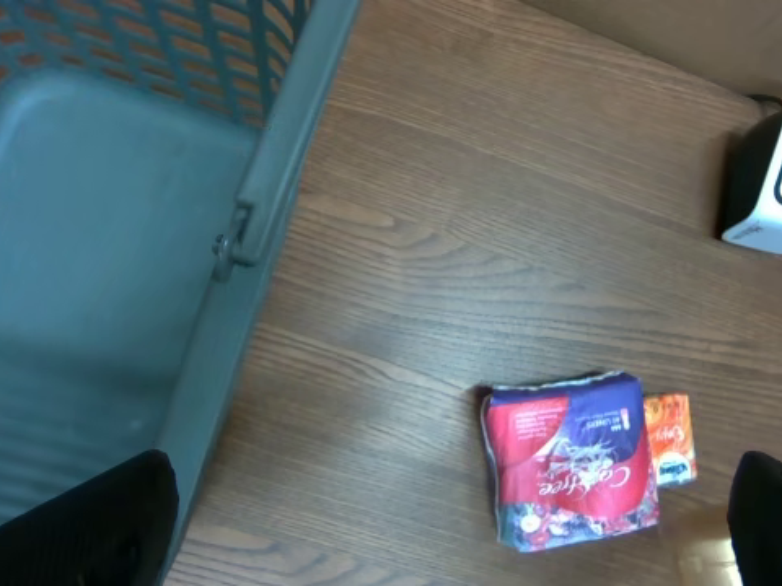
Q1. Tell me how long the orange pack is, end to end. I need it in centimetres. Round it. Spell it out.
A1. Eight centimetres.

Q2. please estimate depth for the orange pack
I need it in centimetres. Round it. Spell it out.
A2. Forty-six centimetres.

